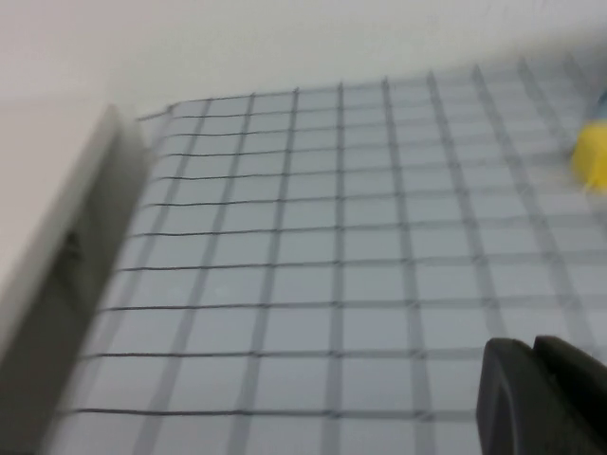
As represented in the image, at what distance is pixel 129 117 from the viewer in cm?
63.6

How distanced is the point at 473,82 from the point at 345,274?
321 mm

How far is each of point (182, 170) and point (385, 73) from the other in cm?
25.5

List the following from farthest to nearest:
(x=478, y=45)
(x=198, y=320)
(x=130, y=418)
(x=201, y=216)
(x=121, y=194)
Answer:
(x=121, y=194) → (x=478, y=45) → (x=201, y=216) → (x=198, y=320) → (x=130, y=418)

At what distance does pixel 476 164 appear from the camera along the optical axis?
0.487m

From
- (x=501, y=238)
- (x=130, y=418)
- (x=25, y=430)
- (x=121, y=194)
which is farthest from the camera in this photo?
(x=121, y=194)

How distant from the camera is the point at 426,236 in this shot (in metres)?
0.418

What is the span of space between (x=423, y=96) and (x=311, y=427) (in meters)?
0.399

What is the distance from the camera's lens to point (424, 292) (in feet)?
1.225

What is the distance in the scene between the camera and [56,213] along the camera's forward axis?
0.478m

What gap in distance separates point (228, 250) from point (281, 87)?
0.891 ft

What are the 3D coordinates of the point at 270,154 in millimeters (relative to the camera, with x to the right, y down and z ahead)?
(-32, -72, 527)

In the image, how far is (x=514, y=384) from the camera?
3.67 inches

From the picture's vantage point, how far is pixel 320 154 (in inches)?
20.47

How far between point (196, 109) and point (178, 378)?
359mm

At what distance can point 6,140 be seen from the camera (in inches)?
22.72

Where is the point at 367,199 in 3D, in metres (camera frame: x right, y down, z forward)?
(0.050, -0.028, 0.460)

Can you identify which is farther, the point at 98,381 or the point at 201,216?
the point at 201,216

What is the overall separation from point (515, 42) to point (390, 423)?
47.8cm

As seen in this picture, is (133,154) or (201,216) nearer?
(201,216)

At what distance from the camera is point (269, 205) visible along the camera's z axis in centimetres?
46.3

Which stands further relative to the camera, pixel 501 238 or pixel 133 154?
pixel 133 154

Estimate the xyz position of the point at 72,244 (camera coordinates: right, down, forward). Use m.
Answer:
(-0.255, 0.011, 0.637)
